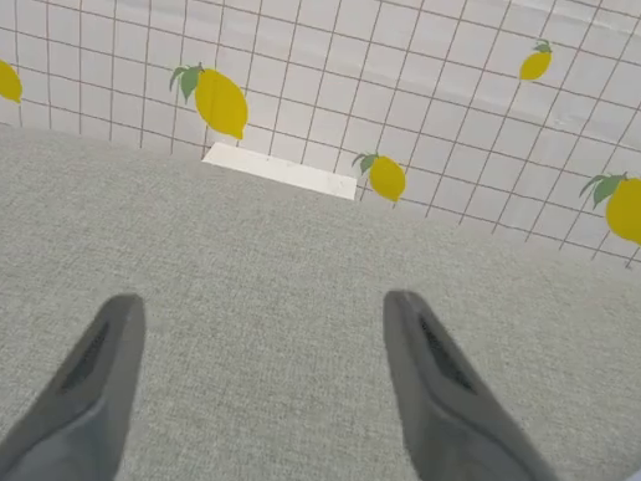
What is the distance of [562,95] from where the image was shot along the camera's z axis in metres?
0.813

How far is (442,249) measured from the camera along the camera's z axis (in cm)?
35.1

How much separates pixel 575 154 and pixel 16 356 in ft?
2.620

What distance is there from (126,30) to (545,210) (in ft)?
2.098

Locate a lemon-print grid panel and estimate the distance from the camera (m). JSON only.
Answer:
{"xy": [380, 6], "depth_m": 0.779}

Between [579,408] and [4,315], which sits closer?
[4,315]

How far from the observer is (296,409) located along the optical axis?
0.217 meters

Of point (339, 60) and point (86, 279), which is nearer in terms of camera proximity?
point (86, 279)

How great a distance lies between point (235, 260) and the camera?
288 mm

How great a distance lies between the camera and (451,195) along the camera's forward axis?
0.902 metres

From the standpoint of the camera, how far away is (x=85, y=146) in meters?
0.375

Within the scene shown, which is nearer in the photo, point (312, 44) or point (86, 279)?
point (86, 279)

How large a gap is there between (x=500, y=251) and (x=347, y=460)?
19.9cm

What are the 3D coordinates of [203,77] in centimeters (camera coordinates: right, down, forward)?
(-16.5, -23.1, 84.7)

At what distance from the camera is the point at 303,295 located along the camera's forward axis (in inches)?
10.88

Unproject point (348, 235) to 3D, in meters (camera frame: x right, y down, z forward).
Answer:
(0.015, -0.003, 0.336)

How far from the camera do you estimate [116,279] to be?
25.6 cm

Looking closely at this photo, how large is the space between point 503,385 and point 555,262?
0.485ft
